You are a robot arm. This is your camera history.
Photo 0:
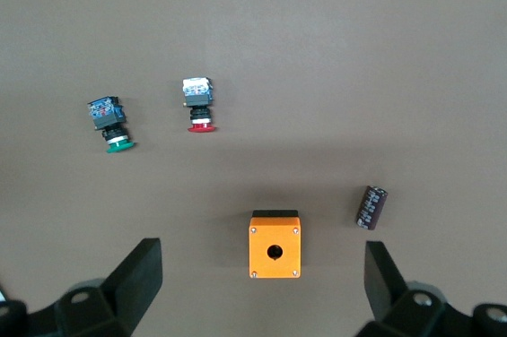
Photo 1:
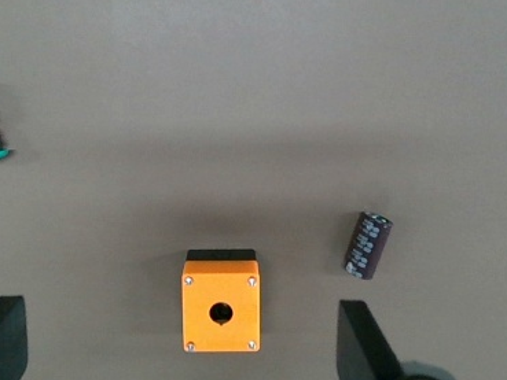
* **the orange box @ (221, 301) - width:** 3 inches
